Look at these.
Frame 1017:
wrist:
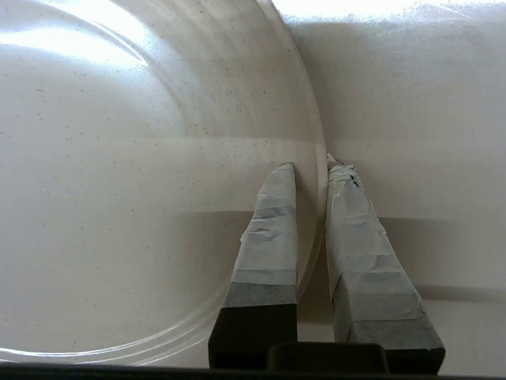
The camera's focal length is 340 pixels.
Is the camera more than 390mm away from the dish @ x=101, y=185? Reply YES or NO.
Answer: NO
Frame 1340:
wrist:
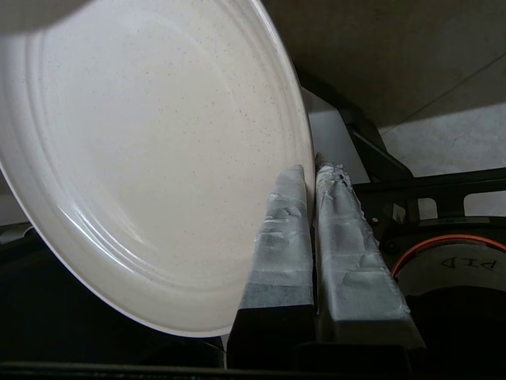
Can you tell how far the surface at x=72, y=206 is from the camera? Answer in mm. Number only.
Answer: 217
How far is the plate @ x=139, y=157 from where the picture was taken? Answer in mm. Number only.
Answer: 201
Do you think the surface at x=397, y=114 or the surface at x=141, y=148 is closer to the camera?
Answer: surface at x=141, y=148
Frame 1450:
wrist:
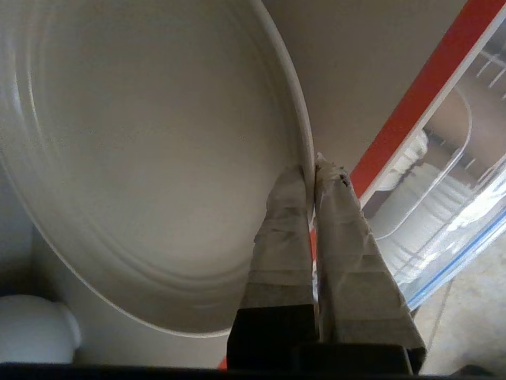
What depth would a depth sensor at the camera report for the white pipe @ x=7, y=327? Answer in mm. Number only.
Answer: 321
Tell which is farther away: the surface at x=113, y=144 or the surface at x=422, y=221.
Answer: surface at x=422, y=221
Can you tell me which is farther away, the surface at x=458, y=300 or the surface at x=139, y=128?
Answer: surface at x=458, y=300
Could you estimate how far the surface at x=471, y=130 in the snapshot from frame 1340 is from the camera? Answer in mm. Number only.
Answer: 570
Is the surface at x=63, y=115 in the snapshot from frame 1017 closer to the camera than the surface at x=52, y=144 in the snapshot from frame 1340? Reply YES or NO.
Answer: YES
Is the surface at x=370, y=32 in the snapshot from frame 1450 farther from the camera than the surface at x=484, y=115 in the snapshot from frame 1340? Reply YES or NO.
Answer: NO
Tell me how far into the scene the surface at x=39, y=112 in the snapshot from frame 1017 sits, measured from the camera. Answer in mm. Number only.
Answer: 162
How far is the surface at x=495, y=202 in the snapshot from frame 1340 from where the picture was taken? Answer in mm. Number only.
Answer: 573
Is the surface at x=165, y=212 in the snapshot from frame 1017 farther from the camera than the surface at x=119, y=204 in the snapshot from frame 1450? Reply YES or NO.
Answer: NO
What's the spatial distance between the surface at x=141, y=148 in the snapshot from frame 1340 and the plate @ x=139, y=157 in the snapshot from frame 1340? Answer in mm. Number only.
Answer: 7
